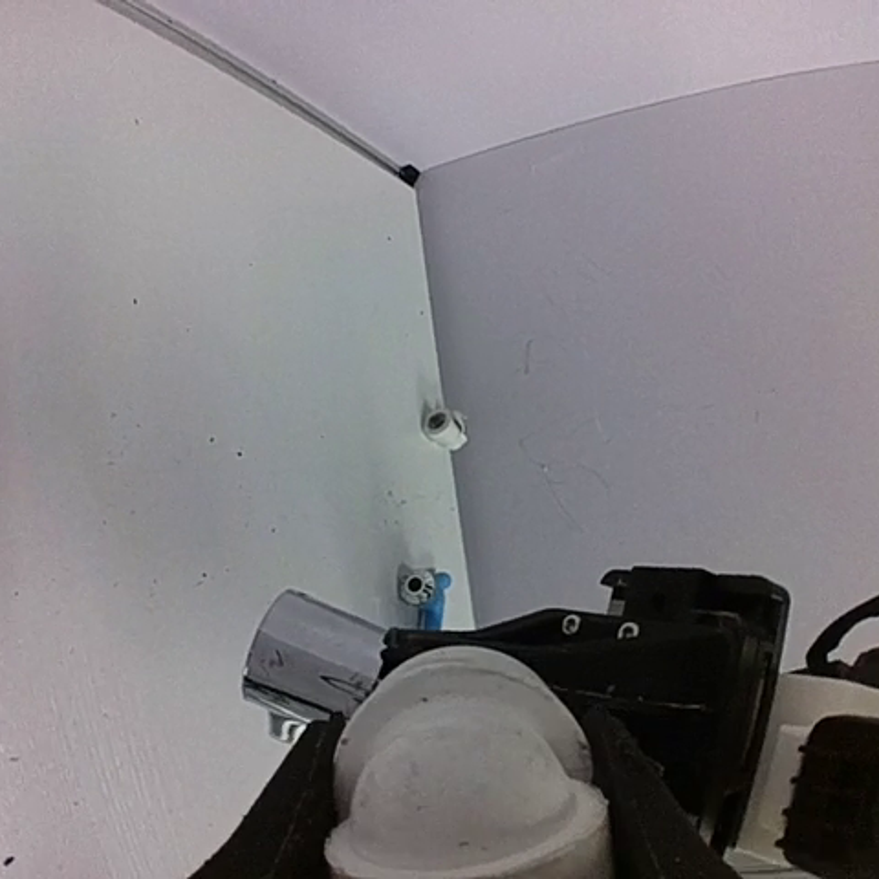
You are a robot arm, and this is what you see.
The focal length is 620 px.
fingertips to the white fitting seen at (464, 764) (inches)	1.0
